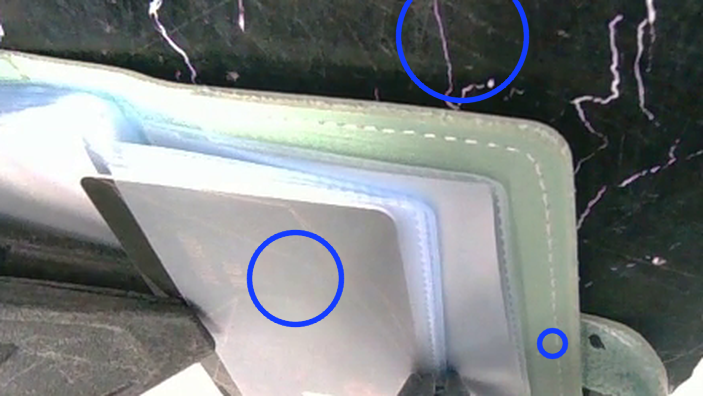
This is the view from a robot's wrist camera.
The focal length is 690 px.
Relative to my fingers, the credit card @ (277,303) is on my left.
